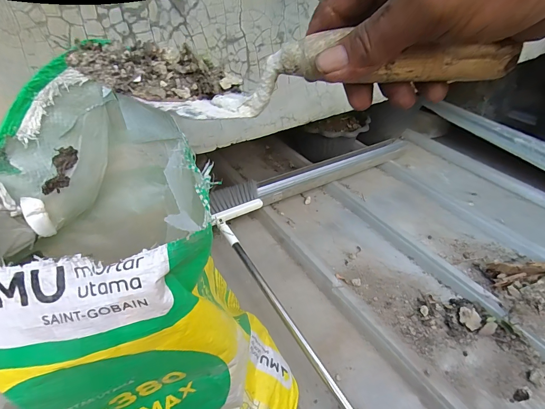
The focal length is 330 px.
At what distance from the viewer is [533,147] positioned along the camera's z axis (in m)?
1.062

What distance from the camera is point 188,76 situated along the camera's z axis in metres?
0.234

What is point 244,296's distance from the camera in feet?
2.530

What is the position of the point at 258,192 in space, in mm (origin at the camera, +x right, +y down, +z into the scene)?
(-40, -35, 929)

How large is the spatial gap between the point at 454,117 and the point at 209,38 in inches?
42.19

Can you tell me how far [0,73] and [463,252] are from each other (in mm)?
1026

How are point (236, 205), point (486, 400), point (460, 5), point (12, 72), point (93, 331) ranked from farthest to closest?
1. point (236, 205)
2. point (486, 400)
3. point (12, 72)
4. point (93, 331)
5. point (460, 5)

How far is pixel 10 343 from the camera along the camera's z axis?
0.249 meters

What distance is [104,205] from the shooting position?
0.461 metres

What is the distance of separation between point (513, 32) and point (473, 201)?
41.47 inches

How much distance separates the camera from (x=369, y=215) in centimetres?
100.3

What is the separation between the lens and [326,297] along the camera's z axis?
30.65 inches

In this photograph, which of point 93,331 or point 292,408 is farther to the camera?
point 292,408

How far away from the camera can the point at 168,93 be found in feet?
0.730

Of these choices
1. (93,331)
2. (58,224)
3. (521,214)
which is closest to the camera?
(93,331)

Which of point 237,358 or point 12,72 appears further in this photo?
point 12,72

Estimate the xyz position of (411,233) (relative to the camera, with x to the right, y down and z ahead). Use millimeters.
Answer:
(396, 82, 931)

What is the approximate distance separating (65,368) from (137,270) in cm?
10.3

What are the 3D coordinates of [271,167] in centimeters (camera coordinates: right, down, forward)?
(-0.5, -13.5, 117.6)

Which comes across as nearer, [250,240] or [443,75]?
[443,75]

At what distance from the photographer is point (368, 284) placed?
0.804 m

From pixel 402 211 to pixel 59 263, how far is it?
0.950 m

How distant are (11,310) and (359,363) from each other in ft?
1.988
